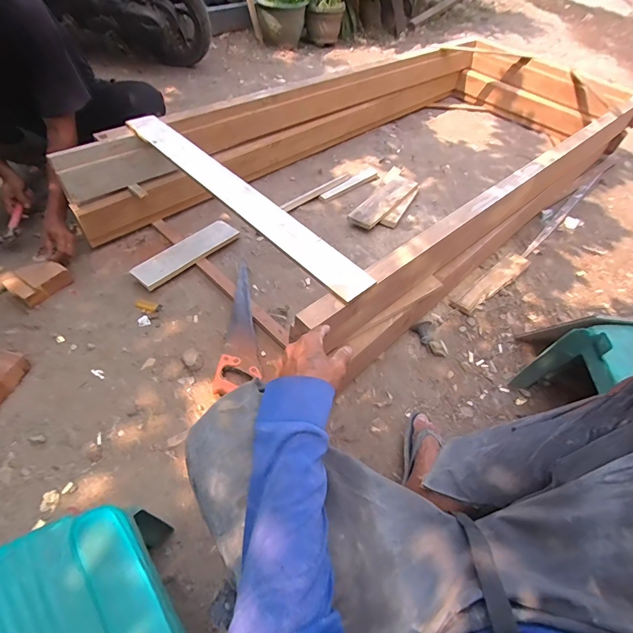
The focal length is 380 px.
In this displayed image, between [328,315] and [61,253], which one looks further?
[61,253]

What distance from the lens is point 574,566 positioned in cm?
43.4

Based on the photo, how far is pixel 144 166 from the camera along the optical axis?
1.056 metres

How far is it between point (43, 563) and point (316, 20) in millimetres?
2410

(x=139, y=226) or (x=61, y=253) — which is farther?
(x=139, y=226)

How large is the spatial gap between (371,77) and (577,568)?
1564 mm

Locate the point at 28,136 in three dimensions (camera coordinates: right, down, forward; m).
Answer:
(-0.786, -0.492, 1.041)

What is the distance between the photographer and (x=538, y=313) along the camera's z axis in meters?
1.103

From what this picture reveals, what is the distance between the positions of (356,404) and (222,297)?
0.483 meters

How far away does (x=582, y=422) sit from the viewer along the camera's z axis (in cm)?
50.9

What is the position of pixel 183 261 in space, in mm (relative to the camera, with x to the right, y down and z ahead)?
(-376, -157, 1078)

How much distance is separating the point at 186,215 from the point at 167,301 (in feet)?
1.174

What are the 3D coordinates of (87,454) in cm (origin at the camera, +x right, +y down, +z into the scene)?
(-48.2, 28.9, 80.5)

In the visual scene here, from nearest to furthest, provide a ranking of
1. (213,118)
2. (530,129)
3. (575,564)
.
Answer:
(575,564), (213,118), (530,129)

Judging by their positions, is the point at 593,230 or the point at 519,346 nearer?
the point at 519,346

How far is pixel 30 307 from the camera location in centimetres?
100.1

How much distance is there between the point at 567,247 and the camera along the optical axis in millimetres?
1277

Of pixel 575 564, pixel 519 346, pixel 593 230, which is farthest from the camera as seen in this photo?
pixel 593 230

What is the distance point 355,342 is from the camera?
0.866 meters

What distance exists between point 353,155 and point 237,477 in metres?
1.410

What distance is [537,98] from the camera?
1671mm

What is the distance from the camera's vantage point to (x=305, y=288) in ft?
3.711

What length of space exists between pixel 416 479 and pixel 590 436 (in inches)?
11.26
